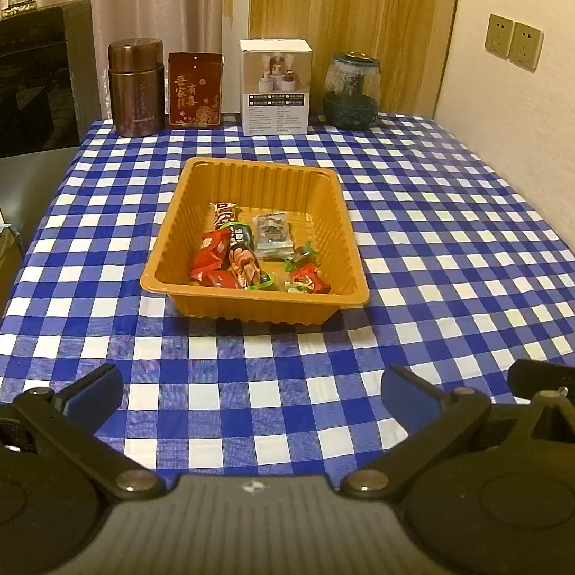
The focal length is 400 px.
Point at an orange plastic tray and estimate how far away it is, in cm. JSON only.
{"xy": [258, 185], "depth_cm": 56.2}
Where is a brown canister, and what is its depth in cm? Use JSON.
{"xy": [135, 71], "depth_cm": 67.3}
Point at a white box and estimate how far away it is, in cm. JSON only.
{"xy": [276, 66], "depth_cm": 68.2}
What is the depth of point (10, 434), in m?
0.08
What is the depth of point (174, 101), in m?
0.74
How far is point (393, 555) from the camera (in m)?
0.04
